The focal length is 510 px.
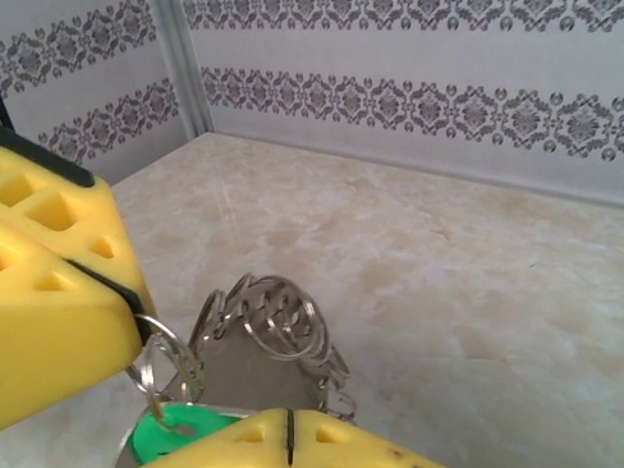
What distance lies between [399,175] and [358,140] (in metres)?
0.113

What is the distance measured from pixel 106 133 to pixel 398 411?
2.169ft

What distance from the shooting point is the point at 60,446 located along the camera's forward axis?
387mm

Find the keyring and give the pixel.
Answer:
[169, 357]

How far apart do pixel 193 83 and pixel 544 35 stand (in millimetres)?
582

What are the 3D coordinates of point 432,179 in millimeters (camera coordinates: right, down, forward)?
(153, -69, 648)

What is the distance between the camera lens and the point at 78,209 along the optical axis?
0.109 m

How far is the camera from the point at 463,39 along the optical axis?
1.927 feet

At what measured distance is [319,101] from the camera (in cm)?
76.0

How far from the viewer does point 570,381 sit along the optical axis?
37.7 centimetres

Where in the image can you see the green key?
[182,426]

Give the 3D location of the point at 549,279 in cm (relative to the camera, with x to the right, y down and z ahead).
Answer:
(21.7, 4.2, 46.8)

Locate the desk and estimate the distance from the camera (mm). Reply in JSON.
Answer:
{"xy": [494, 319], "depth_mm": 439}

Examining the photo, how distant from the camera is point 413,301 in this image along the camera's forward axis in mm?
471

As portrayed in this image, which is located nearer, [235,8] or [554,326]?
[554,326]

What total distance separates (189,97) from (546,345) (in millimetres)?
727

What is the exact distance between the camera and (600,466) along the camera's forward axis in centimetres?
32.1

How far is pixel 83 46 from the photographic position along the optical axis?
0.746 metres

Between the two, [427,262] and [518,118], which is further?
[518,118]
